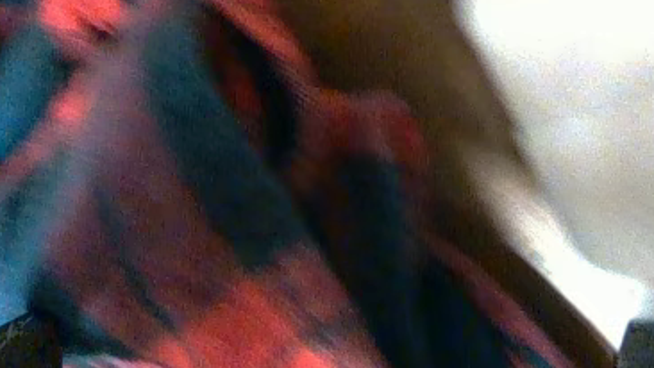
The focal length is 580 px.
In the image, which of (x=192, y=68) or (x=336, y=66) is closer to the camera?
(x=192, y=68)

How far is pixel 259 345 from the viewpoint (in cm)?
8.6

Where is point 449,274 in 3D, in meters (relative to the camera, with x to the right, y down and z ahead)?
(0.021, 0.015, 0.100)

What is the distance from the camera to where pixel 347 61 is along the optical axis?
4.11 inches

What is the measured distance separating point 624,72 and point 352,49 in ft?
0.148

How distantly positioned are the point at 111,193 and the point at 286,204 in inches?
1.03

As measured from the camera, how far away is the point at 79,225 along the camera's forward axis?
8.8cm

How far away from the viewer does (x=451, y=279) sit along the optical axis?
0.329ft

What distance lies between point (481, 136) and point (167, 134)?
0.050 m

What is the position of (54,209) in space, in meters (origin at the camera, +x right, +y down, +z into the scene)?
(-0.042, 0.004, 0.092)

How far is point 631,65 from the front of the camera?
0.079 m

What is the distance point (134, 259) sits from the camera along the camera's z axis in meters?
0.087

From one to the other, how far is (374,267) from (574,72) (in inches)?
1.65

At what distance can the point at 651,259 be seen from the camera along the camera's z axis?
0.280 feet

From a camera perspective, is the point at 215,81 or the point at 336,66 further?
the point at 336,66

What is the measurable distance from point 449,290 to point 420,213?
1.4 centimetres

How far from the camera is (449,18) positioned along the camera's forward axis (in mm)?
93

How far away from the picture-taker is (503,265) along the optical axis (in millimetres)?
99

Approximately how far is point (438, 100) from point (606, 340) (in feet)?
0.155

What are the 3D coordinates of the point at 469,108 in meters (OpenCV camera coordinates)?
(0.024, -0.013, 0.095)

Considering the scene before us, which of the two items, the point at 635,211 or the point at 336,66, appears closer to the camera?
the point at 635,211
